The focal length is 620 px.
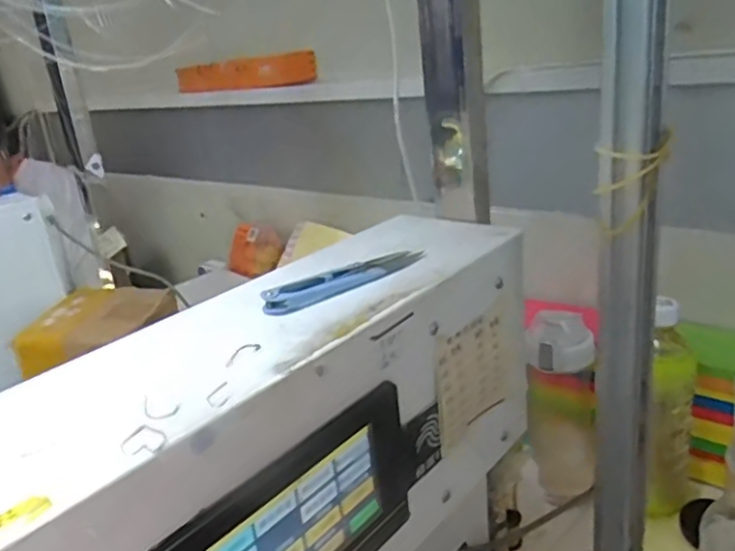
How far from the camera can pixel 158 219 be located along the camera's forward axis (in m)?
1.195

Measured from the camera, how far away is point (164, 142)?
1.043m

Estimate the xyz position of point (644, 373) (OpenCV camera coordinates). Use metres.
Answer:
(0.151, 0.054, 0.340)

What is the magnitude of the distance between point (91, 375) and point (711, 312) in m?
0.551

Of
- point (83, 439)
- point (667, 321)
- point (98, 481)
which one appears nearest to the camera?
point (98, 481)

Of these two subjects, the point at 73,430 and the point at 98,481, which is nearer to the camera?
the point at 98,481

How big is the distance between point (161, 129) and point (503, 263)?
32.13 inches

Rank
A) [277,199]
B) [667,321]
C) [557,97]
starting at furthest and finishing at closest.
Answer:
1. [277,199]
2. [557,97]
3. [667,321]

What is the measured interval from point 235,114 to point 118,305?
40.4cm

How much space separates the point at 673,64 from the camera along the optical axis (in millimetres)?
507

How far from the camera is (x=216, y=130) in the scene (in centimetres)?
99.0

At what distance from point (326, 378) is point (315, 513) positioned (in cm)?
6.1

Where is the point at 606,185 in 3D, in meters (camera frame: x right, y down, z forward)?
(0.116, -0.044, 0.301)

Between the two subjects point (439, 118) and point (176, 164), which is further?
point (176, 164)

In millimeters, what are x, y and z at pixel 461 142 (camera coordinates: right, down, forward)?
(59, -83, 391)

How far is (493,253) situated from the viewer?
1.176 feet

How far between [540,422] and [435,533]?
259 mm

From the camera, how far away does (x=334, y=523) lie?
284 mm

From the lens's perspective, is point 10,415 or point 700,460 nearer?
point 10,415

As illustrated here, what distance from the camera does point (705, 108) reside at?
54.0cm

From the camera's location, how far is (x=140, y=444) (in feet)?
0.695

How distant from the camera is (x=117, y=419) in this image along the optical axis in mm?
231

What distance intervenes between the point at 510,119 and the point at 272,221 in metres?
0.433
